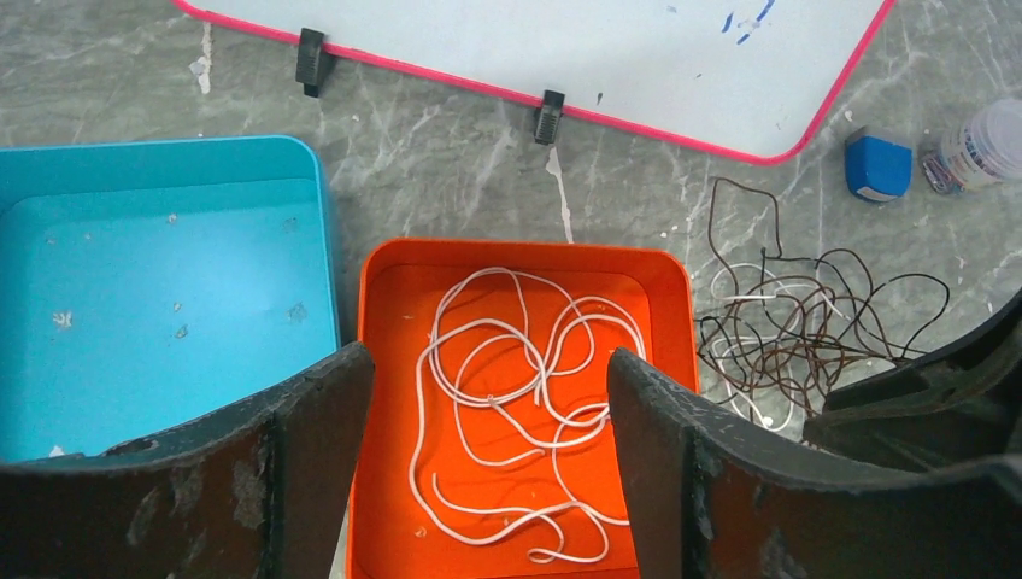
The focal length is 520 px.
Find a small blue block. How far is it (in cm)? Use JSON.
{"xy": [877, 151], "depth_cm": 39.5}
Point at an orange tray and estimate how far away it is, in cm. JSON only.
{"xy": [399, 548], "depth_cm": 28.9}
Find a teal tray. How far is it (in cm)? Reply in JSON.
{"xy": [168, 302], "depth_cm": 29.6}
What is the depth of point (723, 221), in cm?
38.0
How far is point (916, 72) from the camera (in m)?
0.451
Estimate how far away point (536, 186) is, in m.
0.358
